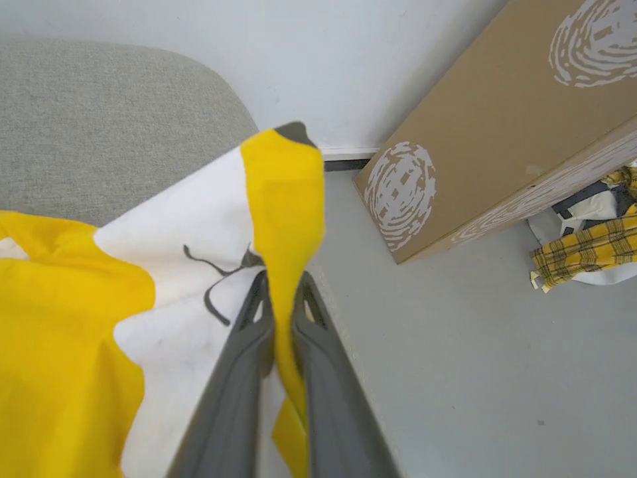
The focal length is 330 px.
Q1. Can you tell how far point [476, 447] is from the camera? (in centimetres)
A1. roughly 62.5 cm

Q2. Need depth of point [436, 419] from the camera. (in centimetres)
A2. roughly 61.9 cm

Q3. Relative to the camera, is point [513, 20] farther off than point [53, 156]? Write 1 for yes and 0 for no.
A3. 1

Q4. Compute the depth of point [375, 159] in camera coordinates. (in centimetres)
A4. roughly 74.2 cm

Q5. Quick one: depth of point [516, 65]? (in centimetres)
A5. roughly 50.0 cm

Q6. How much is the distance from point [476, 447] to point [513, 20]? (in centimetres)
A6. roughly 71.6 cm

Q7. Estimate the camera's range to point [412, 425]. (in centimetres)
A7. roughly 59.5 cm

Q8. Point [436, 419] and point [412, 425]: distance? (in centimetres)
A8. roughly 5.4 cm

